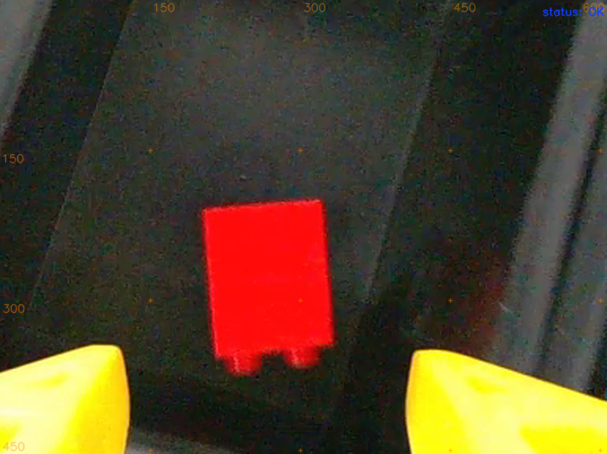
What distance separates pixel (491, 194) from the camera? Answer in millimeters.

approx. 145 mm

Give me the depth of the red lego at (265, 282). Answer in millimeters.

approx. 161 mm

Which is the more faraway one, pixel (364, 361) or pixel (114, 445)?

pixel (364, 361)

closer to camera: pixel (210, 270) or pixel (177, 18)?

pixel (210, 270)

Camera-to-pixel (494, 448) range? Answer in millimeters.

approx. 67 mm

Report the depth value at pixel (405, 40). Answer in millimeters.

approx. 203 mm

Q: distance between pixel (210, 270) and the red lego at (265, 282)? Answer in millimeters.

approx. 15 mm

